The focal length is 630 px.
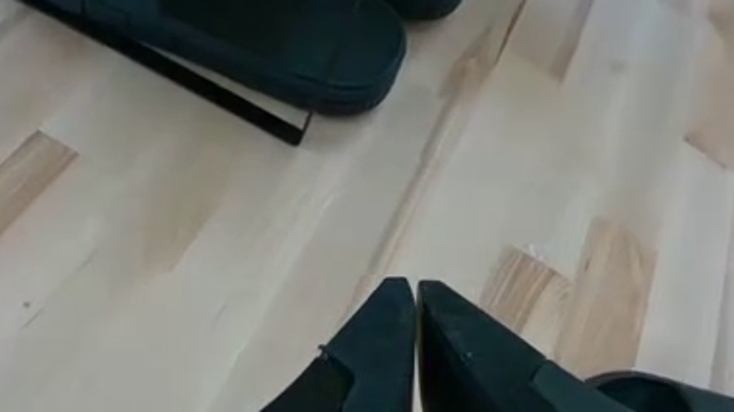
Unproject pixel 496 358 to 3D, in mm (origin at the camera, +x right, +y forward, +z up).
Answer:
(15, 74, -18)

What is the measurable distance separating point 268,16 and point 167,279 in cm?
14.0

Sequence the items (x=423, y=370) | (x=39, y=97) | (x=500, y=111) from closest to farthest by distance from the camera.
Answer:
(x=423, y=370)
(x=39, y=97)
(x=500, y=111)

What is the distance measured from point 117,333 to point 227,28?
0.500 ft

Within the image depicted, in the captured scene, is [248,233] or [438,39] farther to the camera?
[438,39]

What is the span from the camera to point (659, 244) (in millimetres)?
355

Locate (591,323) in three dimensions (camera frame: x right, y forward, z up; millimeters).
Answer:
(115, 324, -61)

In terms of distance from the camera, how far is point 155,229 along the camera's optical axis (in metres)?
0.284

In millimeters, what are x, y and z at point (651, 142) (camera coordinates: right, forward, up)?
(174, 384, 39)

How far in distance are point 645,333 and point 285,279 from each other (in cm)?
19.1

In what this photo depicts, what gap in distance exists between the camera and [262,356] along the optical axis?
0.277 meters

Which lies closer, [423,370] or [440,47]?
[423,370]

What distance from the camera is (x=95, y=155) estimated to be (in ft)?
0.950

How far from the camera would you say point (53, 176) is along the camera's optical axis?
281 millimetres

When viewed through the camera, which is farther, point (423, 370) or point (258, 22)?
point (258, 22)

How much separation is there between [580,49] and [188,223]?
0.268 metres

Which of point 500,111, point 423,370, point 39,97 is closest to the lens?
point 423,370

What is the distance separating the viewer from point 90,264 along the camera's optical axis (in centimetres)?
27.0

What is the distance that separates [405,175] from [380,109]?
4.0 cm

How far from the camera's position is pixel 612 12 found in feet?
1.402

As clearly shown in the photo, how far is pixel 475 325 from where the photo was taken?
84 millimetres

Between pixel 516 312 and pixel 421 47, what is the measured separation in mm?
159

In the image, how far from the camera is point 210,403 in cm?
26.4
